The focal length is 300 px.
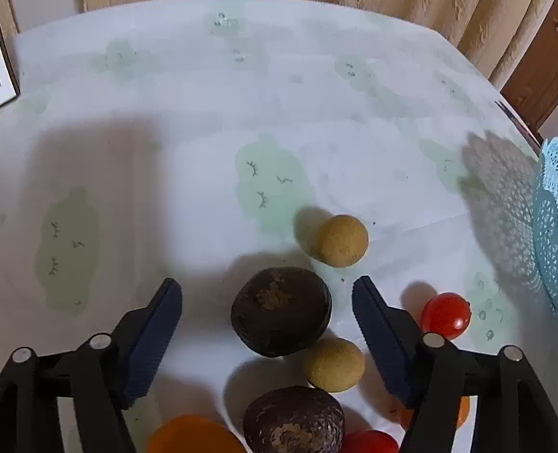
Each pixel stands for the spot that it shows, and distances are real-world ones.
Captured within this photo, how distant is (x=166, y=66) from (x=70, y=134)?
0.327 feet

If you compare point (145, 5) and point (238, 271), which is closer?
point (238, 271)

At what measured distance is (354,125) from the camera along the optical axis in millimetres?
207

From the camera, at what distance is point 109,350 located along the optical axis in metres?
0.068

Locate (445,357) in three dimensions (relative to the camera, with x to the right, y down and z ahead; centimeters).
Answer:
(4.6, 3.7, 6.7)

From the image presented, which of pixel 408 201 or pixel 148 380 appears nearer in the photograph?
pixel 148 380

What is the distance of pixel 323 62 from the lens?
24.4 cm

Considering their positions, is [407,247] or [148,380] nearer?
[148,380]

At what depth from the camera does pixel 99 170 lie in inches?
6.06

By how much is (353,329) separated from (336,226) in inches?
2.05

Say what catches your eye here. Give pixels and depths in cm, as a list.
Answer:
- dark brown fruit [281, 311]: 11.2 cm
- table [174, 156]: 16.8 cm

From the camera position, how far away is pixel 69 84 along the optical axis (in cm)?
18.5

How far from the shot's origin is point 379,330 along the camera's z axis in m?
0.091

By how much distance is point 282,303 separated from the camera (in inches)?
4.48

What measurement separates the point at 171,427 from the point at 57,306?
0.275 ft

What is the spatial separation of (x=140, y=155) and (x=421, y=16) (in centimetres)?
73.9

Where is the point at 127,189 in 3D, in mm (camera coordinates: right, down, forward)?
(-86, -20, 152)

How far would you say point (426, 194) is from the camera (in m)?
0.188
